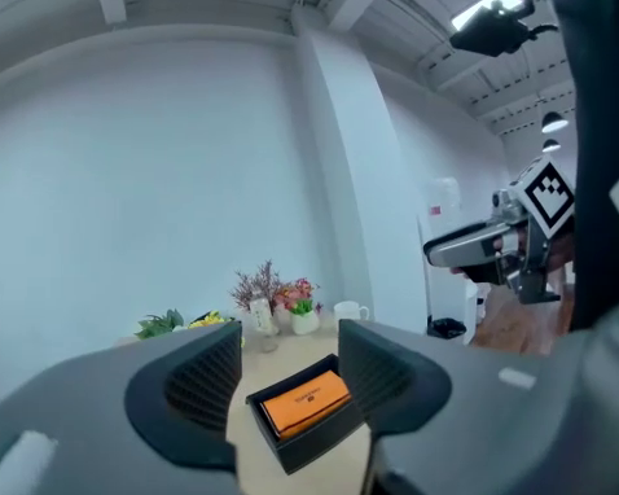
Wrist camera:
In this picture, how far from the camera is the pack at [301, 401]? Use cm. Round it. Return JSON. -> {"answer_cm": 30}
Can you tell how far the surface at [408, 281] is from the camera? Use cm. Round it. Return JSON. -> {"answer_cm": 120}
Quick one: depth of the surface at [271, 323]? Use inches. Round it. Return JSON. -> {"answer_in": 24}
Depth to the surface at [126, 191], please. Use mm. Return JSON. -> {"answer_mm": 716}
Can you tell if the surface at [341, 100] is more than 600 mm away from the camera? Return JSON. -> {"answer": true}
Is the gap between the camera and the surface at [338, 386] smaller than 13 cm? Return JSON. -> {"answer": false}
